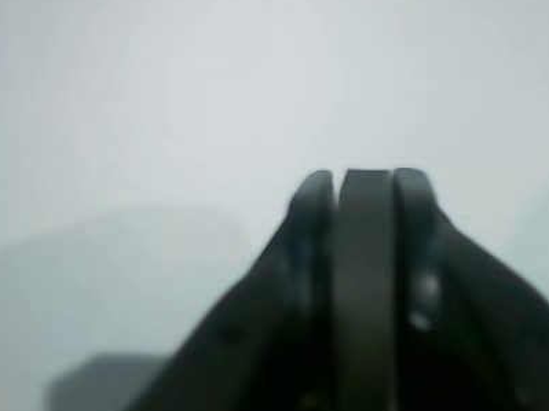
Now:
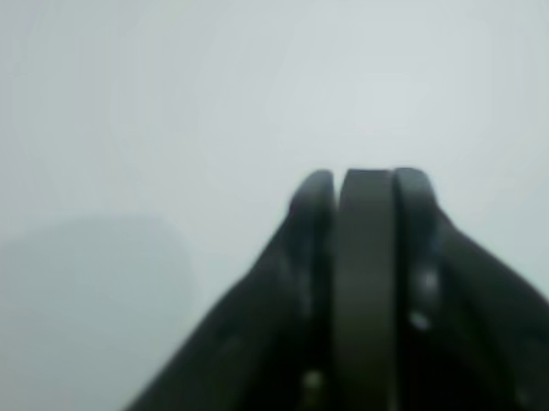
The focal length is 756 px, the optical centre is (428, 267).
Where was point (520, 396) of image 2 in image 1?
on the gripper
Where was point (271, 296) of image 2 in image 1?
on the gripper
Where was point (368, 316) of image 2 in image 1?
moved
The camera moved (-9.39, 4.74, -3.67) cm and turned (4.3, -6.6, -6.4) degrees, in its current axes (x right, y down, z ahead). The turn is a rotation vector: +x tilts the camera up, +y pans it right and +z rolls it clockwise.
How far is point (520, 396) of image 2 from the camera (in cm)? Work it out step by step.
Same point in image 1: it moves with the camera, so can't triangulate
Depth by eye ≈ 7.1 cm
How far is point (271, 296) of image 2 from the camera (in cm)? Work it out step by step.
Same point in image 1: it moves with the camera, so can't triangulate
Depth by eye ≈ 8.7 cm
